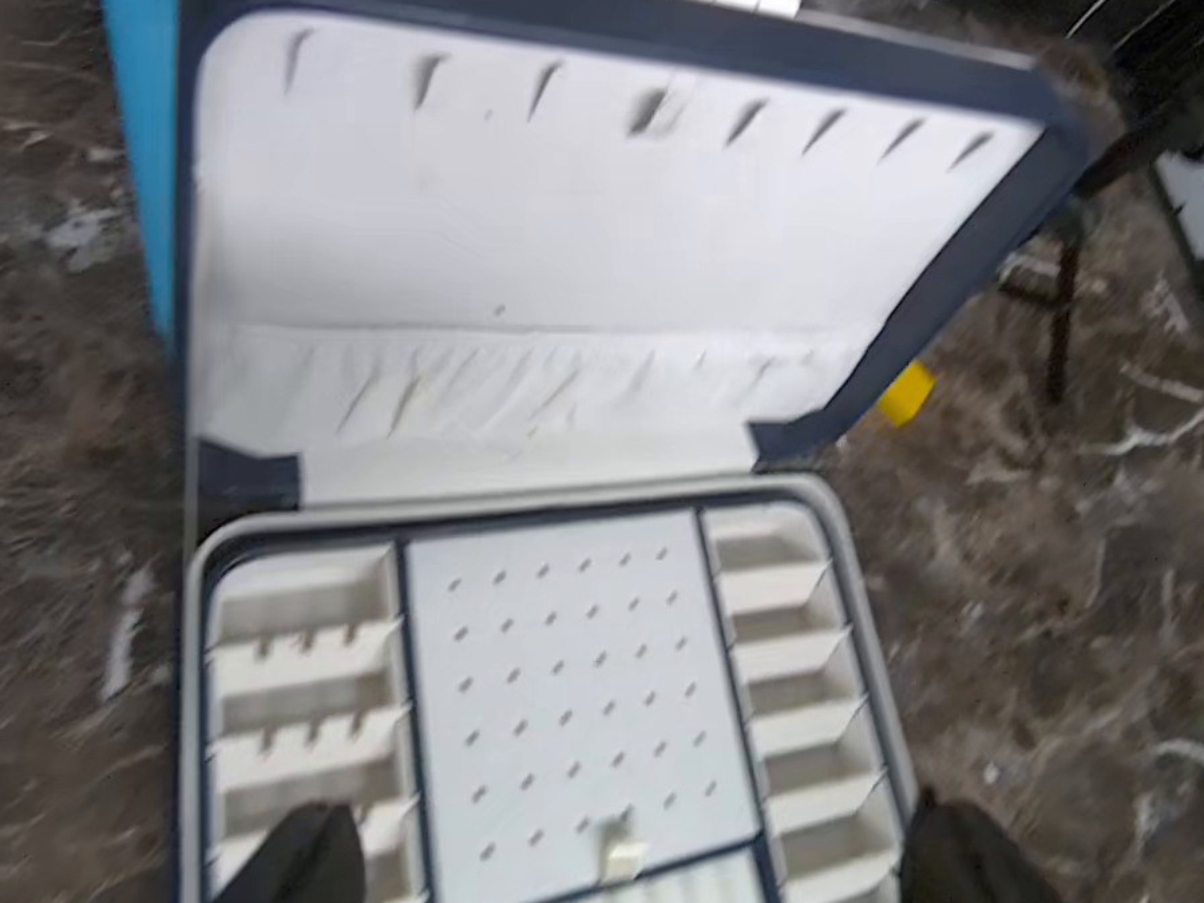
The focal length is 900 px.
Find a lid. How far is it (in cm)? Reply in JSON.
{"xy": [587, 225], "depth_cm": 24.6}
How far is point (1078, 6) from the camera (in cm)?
73.8
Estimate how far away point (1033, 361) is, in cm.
54.8
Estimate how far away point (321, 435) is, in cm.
28.3
